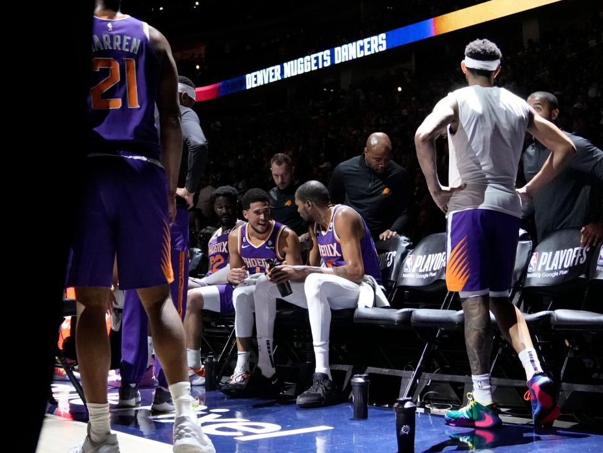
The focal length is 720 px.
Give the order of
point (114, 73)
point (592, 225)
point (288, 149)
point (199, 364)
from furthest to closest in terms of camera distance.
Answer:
point (288, 149), point (199, 364), point (592, 225), point (114, 73)

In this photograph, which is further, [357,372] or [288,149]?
[288,149]

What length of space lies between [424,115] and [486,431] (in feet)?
29.1

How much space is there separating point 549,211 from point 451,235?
138 centimetres

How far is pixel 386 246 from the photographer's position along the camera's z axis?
5166 mm

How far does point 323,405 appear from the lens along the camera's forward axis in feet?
13.9

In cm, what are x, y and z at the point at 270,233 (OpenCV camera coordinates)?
(-24, 6, 549)

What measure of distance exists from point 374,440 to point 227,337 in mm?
3316

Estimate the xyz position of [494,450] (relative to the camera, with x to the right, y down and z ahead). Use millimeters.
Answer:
(803, 931, 2978)

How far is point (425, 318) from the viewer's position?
3.81 m

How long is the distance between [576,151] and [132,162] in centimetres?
225

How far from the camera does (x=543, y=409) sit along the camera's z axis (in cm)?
323

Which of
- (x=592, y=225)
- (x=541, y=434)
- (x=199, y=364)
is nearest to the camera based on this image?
(x=541, y=434)

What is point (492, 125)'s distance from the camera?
3.49 meters

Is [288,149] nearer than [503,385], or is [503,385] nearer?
[503,385]

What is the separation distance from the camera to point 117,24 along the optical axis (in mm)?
2544

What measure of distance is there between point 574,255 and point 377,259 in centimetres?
136

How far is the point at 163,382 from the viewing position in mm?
3965

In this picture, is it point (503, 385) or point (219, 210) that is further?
point (219, 210)

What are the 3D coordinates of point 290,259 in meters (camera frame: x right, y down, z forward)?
(-0.08, 0.25, 5.24)

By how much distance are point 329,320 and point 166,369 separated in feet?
6.67

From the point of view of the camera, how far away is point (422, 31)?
1458 centimetres

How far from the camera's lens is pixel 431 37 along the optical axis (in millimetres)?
15413
